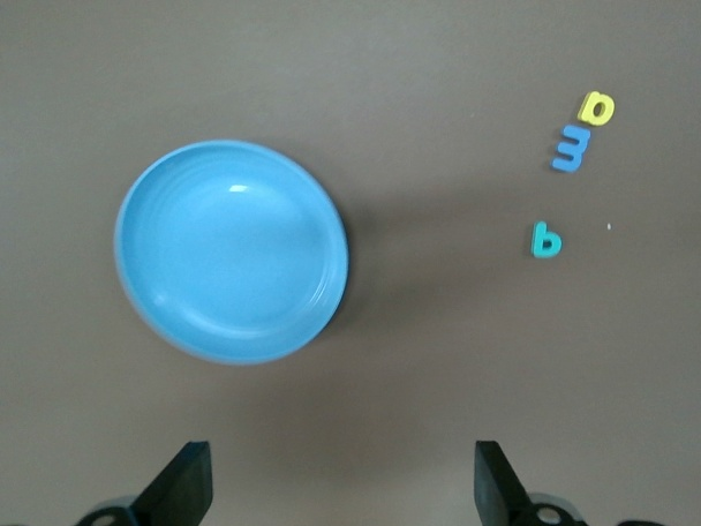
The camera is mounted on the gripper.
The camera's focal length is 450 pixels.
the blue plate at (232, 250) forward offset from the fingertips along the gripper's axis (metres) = 0.24
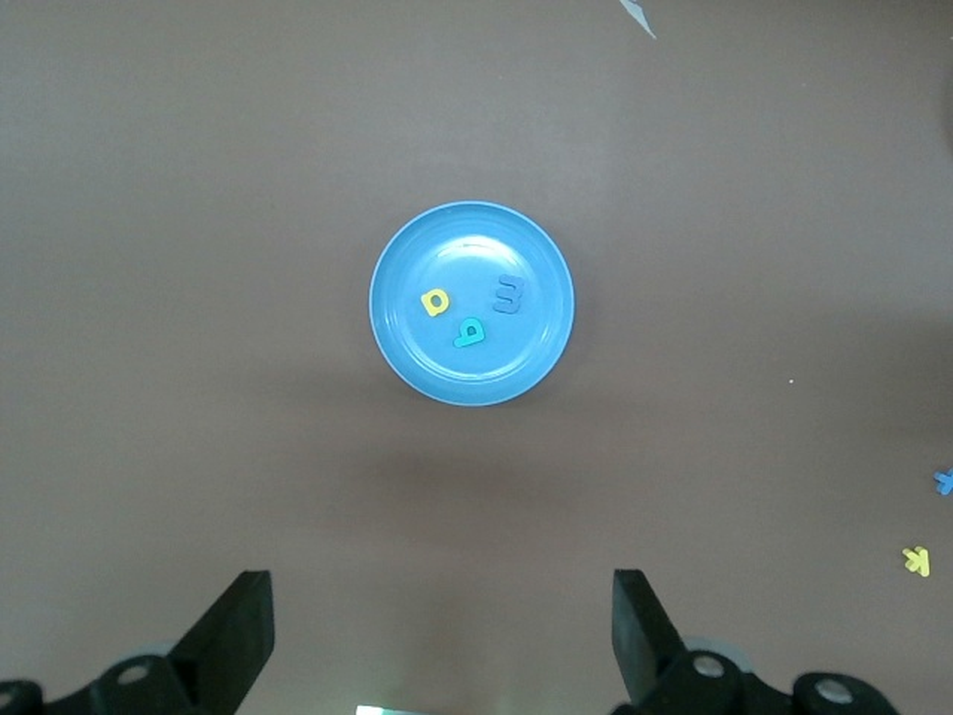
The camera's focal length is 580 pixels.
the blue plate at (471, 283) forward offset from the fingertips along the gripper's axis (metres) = 0.42
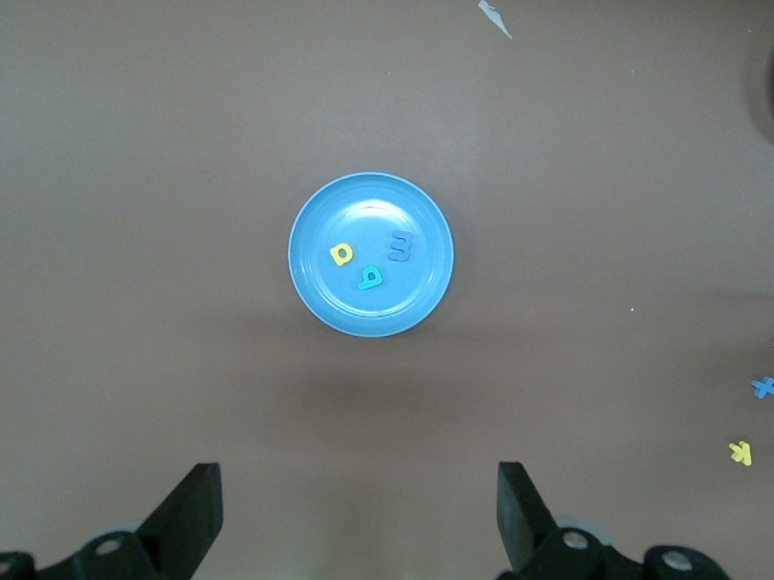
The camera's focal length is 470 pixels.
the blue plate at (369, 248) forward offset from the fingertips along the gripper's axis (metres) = 0.42
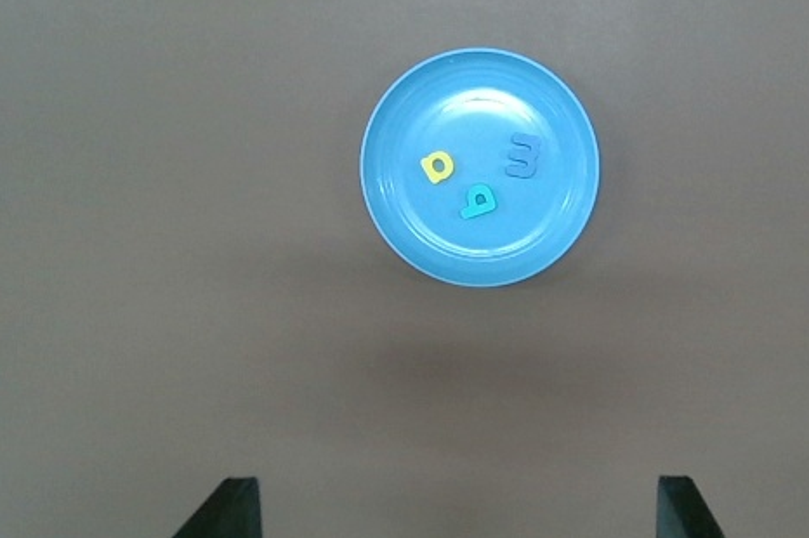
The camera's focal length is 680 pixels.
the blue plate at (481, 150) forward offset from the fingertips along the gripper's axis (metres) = 0.42
